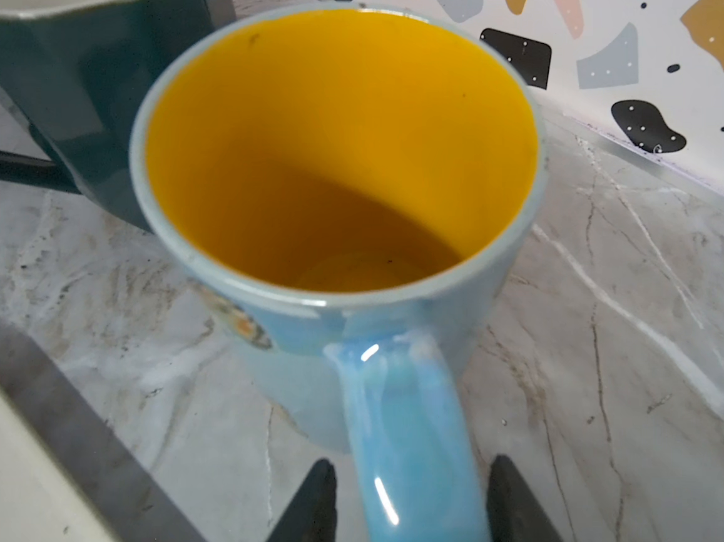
Q1. Locate a handle and estimate the distance from the camera (cm).
A1. column 413, row 452, 6.6 cm

